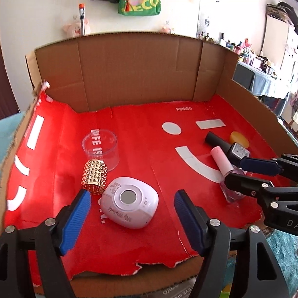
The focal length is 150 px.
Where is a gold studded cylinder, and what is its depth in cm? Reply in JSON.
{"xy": [94, 178], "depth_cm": 14.2}
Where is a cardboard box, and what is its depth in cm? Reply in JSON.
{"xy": [133, 71], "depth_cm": 22.2}
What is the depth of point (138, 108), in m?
0.264
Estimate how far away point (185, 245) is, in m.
0.115
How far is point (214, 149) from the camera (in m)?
0.183
